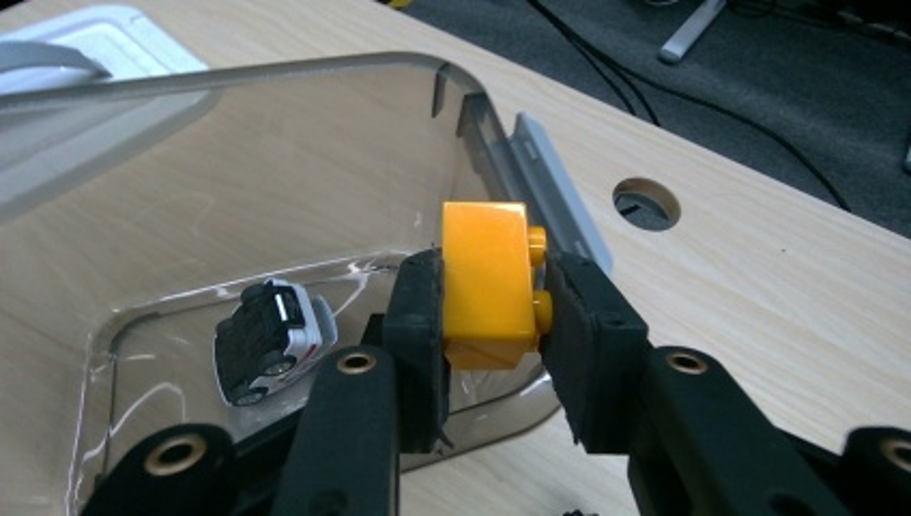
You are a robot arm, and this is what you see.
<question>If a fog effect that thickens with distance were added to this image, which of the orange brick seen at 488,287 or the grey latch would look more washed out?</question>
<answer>the grey latch</answer>
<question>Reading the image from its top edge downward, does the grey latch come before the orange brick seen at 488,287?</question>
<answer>yes</answer>
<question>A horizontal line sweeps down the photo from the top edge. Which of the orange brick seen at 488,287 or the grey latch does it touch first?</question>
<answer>the grey latch</answer>
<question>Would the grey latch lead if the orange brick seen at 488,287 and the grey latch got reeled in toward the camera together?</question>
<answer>no</answer>
